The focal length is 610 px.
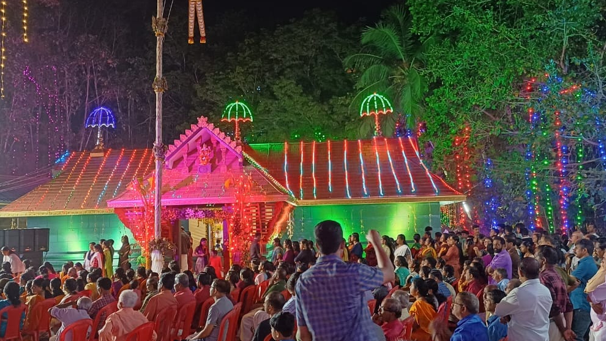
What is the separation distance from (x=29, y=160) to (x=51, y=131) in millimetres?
2369

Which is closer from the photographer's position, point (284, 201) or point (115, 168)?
point (284, 201)

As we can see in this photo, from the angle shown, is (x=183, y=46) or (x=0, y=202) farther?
(x=183, y=46)

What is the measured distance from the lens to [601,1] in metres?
16.9

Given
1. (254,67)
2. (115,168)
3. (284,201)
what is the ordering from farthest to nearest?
(254,67) > (115,168) > (284,201)

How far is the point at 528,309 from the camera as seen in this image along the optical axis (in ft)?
17.4

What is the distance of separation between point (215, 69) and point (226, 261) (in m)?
18.5

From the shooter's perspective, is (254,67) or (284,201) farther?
(254,67)

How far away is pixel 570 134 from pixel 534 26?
3.22 m

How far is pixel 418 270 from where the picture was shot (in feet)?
34.7

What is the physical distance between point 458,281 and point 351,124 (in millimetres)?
21661

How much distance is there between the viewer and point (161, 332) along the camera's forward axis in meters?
8.05

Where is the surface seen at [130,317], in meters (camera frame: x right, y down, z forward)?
(-1.91, 1.63, 6.71)

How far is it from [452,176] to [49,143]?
23362 millimetres

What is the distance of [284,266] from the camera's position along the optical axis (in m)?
9.49

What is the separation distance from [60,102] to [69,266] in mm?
24622

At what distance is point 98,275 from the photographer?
10183 mm

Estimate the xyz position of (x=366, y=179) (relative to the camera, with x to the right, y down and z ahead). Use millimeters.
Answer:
(2005, 292, 19392)

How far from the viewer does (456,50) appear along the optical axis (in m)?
19.6

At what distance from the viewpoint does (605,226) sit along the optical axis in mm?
20471

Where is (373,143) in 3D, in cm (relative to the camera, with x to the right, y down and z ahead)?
(246, -94, 2137)

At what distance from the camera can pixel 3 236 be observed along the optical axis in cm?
1672

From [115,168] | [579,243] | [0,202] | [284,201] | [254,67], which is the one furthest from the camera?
[254,67]
